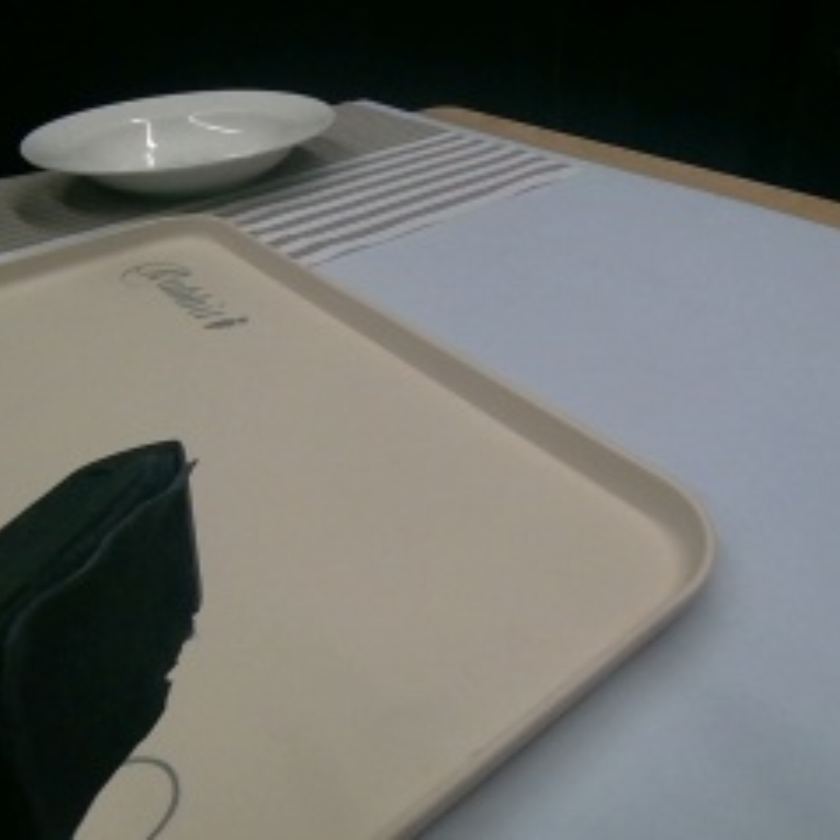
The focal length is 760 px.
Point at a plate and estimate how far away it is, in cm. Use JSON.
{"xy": [183, 145], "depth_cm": 58.1}
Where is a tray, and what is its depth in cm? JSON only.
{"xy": [449, 554], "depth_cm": 23.7}
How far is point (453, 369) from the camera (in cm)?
30.8
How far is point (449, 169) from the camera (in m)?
0.550
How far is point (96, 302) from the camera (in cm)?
38.2
